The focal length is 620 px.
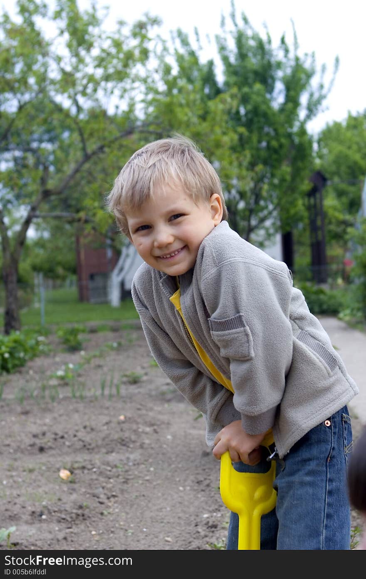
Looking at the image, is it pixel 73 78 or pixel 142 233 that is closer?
pixel 142 233

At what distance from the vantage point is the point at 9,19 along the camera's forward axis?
30.7 ft

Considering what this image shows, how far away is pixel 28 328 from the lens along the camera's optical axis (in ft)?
37.3

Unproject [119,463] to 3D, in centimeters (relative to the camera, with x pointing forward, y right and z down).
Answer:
(375, -38, 105)

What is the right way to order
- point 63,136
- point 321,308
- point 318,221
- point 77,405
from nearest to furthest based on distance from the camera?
1. point 77,405
2. point 321,308
3. point 63,136
4. point 318,221

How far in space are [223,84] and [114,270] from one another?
26.6ft

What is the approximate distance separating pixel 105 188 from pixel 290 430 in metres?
8.48

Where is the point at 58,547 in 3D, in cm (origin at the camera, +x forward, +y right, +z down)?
(266, -53, 110)

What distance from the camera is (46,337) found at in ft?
34.5

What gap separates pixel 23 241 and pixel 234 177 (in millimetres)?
4267

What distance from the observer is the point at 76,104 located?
31.5 ft

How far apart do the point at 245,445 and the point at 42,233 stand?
93.6ft

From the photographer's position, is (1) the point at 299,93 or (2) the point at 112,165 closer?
(2) the point at 112,165

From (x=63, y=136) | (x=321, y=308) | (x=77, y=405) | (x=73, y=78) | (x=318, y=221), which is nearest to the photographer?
(x=77, y=405)

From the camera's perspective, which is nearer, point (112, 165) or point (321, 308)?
point (112, 165)

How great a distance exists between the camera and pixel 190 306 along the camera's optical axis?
1.66 metres

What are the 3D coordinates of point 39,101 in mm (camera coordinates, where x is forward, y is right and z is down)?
(10133, -2331, -3039)

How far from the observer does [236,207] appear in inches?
558

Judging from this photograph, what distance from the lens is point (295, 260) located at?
24266 mm

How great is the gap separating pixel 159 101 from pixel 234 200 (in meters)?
5.50

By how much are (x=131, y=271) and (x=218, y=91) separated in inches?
313

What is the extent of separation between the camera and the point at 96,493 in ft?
10.8

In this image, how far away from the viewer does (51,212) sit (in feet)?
67.5
